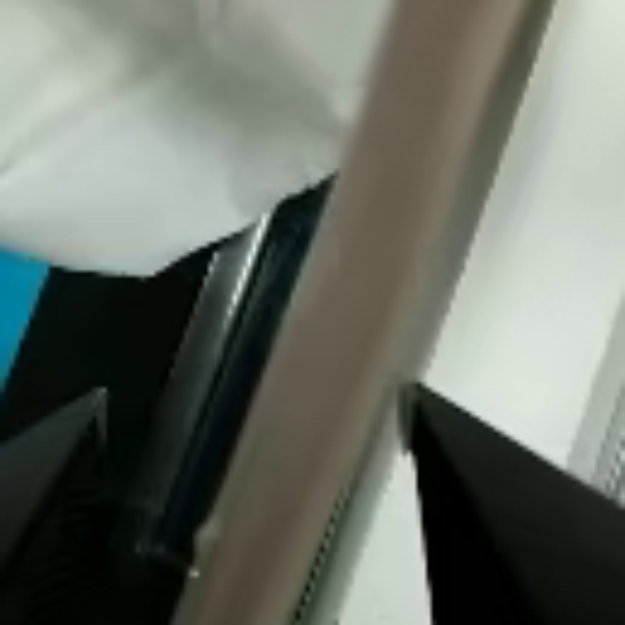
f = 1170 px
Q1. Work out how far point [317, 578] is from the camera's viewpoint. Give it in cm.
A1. Maybe 33.3 cm.

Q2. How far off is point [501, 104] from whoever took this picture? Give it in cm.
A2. Roughly 34.3 cm from the viewpoint.

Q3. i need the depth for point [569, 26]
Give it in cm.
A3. Roughly 35.1 cm.

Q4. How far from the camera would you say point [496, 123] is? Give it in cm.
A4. Roughly 34.3 cm.

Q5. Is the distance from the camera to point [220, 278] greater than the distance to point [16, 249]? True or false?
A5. true

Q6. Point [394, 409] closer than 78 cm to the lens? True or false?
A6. true

